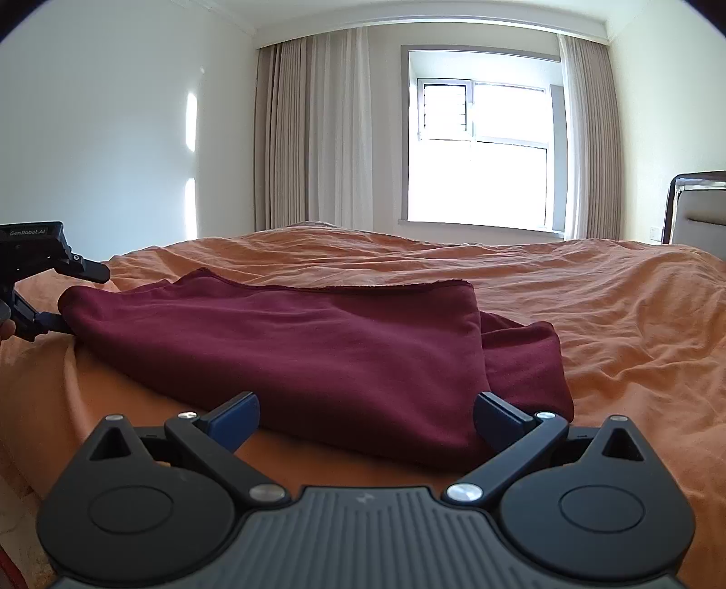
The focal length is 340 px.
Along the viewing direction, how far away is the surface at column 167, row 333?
23.7 cm
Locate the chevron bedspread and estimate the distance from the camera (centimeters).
This photo doesn't show any chevron bedspread.
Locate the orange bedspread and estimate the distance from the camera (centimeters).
column 613, row 326, 32.4 cm
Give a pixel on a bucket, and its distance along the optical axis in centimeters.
I can't find the bucket in this picture.
